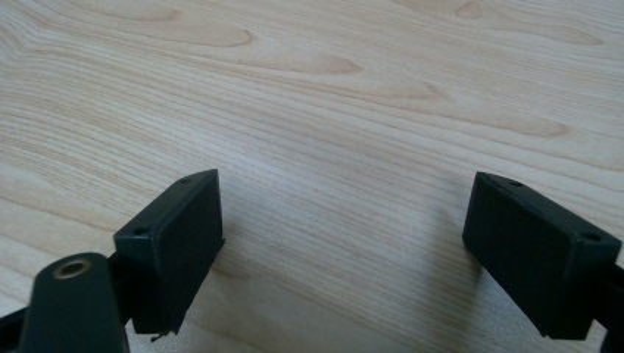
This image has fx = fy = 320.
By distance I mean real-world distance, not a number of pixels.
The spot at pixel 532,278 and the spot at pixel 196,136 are 11 centimeters apart.
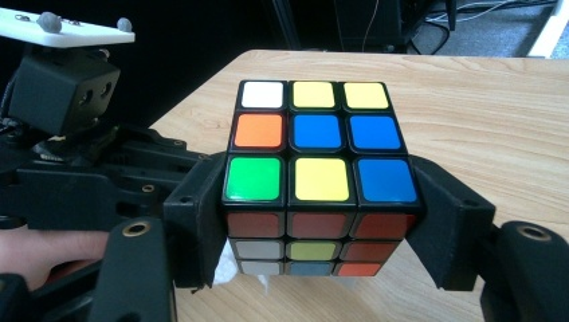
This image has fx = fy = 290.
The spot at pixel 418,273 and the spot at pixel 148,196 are 17 centimeters apart.
